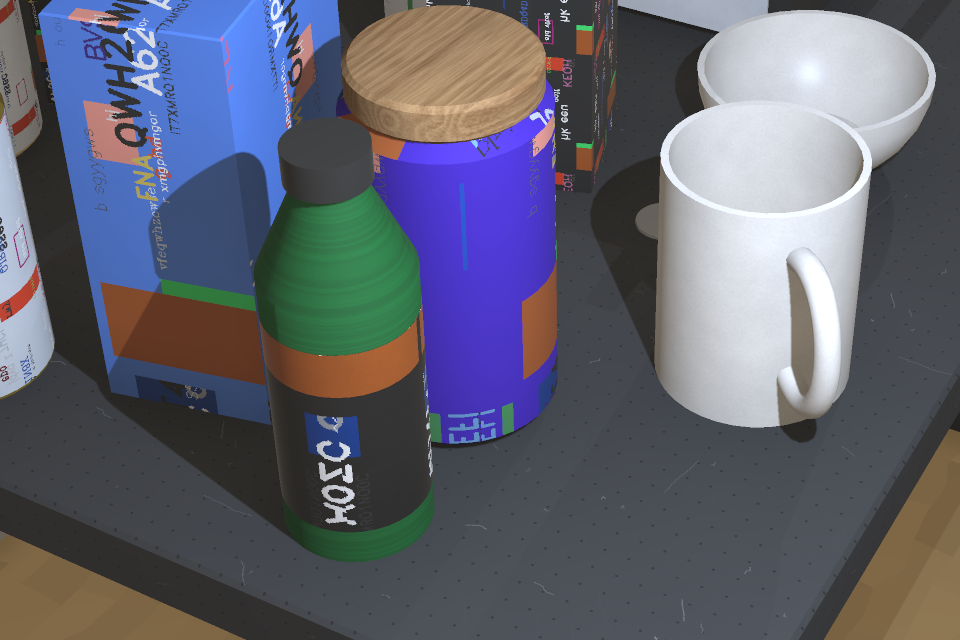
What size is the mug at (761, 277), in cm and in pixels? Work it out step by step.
Actual size ~ 12.4 cm
Edge pixels: (757, 426), (767, 101)
Apparent size = sqrt((767 - 757)**2 + (426 - 101)**2) = 325 px
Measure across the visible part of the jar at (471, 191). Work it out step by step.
Actual size ~ 16.1 cm
Edge pixels: (418, 8), (537, 415)
Apparent size = sqrt((537 - 418)**2 + (415 - 8)**2) = 424 px
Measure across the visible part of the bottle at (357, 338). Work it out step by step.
Actual size ~ 5.4 cm
Edge pixels: (262, 345), (423, 334)
Apparent size = sqrt((423 - 262)**2 + (345 - 334)**2) = 161 px
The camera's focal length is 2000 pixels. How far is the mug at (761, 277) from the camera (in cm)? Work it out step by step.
Depth = focal length * actual size / apparent size = 2000 * 12.4 / 325 = 76.3 cm
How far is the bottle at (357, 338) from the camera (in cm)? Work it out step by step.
Depth = focal length * actual size / apparent size = 2000 * 5.4 / 161 = 67.1 cm
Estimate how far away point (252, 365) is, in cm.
75.4
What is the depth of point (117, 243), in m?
0.738
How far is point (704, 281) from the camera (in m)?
0.729
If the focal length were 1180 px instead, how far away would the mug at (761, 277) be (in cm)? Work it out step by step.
Depth = focal length * actual size / apparent size = 1180 * 12.4 / 325 = 45.0 cm
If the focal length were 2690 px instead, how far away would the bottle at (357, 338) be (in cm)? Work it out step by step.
Depth = focal length * actual size / apparent size = 2690 * 5.4 / 161 = 90.2 cm
